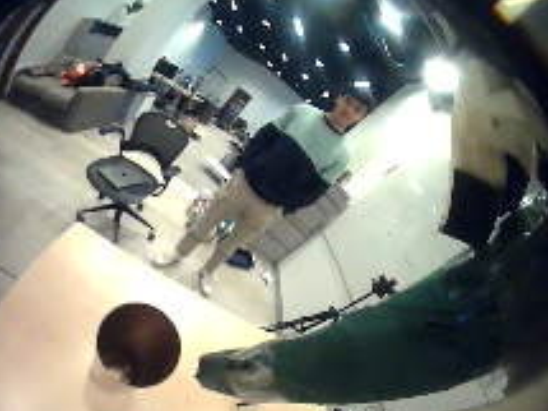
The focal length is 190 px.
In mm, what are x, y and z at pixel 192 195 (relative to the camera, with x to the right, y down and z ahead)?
(-1044, -178, 2425)

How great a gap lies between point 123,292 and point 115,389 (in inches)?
9.18

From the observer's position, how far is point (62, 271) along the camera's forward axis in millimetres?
248

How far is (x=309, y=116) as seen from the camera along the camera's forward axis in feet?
3.32

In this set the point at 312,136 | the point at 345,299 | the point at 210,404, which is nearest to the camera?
the point at 210,404

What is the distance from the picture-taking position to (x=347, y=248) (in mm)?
1743

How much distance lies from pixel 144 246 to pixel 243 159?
0.98m

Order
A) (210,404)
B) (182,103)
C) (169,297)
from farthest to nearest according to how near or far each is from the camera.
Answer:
(182,103), (169,297), (210,404)

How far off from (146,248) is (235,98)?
6.58 m

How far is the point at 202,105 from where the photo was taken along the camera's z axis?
523.9 cm

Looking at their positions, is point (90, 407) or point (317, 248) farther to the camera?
point (317, 248)

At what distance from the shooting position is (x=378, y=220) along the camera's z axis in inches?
66.88

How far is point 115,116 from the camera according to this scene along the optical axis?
1.46m

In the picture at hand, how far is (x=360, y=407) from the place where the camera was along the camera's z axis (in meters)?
0.57

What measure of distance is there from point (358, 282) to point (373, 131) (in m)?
2.41

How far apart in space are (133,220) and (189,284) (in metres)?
0.74

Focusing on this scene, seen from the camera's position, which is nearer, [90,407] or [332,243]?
[90,407]

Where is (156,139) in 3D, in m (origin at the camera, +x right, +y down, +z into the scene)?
(-0.749, -0.503, 1.177)

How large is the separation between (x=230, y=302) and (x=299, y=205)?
992 mm

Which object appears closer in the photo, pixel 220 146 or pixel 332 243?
pixel 332 243

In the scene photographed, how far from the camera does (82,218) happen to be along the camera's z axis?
0.97 meters

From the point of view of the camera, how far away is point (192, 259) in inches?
59.55

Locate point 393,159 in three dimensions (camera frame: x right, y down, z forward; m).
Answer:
(1.340, -0.593, 2.089)
